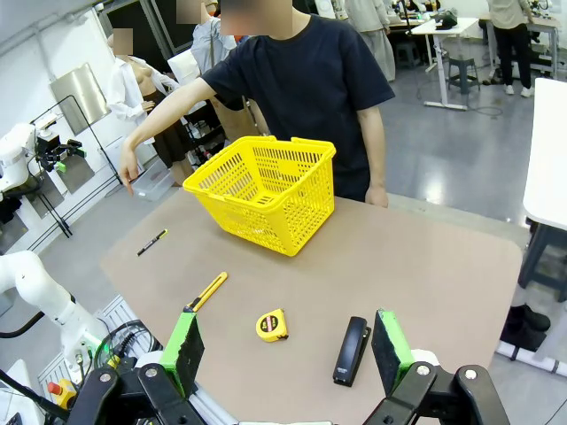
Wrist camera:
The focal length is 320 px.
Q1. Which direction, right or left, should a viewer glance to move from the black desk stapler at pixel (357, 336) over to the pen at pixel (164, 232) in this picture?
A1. left

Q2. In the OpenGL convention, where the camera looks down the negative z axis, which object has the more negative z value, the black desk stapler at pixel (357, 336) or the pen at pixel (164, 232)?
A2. the pen

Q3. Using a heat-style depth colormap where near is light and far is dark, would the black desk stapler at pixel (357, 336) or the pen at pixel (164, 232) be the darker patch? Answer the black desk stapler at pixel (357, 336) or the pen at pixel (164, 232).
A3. the pen

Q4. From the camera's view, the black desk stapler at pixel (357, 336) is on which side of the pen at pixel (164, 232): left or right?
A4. right

